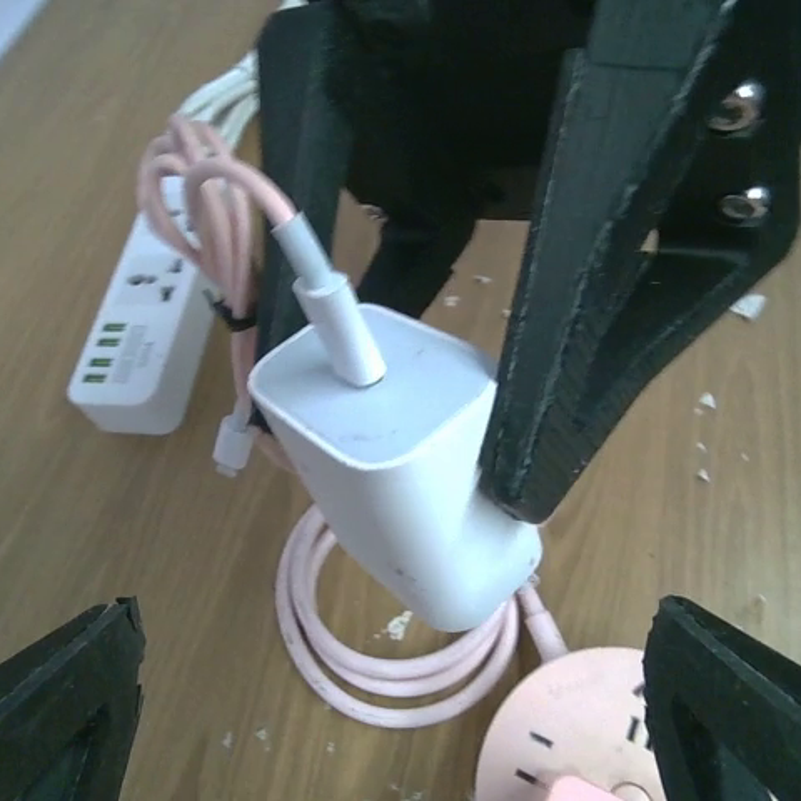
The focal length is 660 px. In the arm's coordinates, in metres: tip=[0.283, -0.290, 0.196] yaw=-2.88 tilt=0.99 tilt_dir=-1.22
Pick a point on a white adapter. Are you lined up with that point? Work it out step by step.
White adapter: at (384, 454)
Going straight down, the gripper lands at: (460, 737)
Gap right in the image ≈ 0.002 m
Gap up in the image ≈ 0.019 m
Image right, in the arm's axes = (cos(yaw), sin(yaw)) = (cos(-2.88), sin(-2.88)) = (-0.966, -0.259)
Image up, in the arm's axes = (-sin(yaw), cos(yaw)) = (0.259, -0.966)
Move = gap right × image right + gap up × image up = 0.002 × (-0.966, -0.259) + 0.019 × (0.259, -0.966) = (0.003, -0.019) m
New position = tip + move = (0.283, -0.290) + (0.003, -0.019) = (0.286, -0.309) m
Distance to move = √(0.003² + (-0.019)²) = 0.019 m
Lined up (within 0.02 m)? 0.019 < 0.02, so yes
